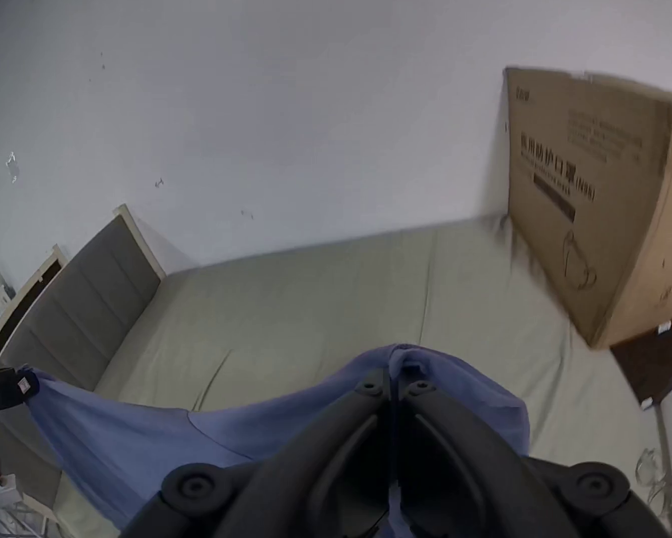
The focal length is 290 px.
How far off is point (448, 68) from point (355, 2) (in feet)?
1.065

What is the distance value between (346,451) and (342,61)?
86.1cm

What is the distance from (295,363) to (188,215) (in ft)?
2.520

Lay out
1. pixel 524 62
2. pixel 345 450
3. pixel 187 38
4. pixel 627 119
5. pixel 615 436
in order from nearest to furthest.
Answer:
pixel 345 450 → pixel 627 119 → pixel 615 436 → pixel 524 62 → pixel 187 38

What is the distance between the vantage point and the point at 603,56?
0.435 meters

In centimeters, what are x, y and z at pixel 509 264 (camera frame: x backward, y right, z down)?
(-68.2, 47.3, -0.8)

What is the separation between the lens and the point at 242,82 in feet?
2.382

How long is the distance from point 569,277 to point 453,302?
29.3 centimetres

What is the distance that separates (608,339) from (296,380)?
0.682 meters

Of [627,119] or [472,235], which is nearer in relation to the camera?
[627,119]

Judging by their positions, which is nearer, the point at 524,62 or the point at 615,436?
the point at 615,436

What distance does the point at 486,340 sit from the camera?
0.536 metres

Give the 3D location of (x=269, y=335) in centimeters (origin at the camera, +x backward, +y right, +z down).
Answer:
(-74.6, -18.0, 17.6)

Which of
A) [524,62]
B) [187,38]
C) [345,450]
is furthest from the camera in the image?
[187,38]

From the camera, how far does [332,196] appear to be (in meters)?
0.931

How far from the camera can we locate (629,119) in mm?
219

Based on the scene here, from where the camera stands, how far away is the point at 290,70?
0.692 meters

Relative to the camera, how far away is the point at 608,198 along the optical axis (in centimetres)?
32.2

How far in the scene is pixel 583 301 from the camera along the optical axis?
1.472ft

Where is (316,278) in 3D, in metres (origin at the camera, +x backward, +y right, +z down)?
(-0.885, -0.061, 0.028)

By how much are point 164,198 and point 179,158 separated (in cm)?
19.7

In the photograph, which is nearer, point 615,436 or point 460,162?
point 615,436

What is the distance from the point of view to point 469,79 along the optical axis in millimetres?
630
